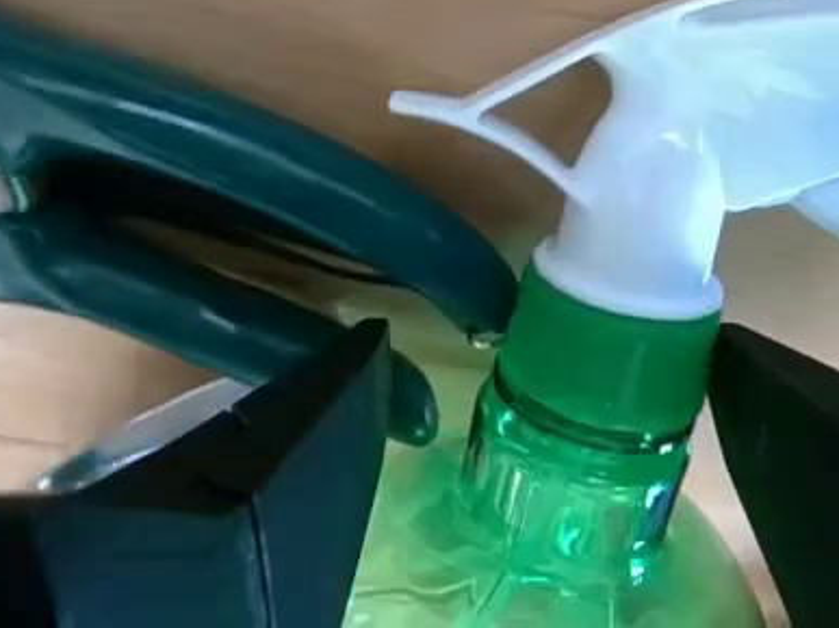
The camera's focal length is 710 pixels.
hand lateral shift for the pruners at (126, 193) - 6.6 cm to the left.
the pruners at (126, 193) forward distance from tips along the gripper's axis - 0.5 cm.
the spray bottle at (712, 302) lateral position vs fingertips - 2.0 cm to the right.
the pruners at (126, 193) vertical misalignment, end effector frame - 2.4 cm up.
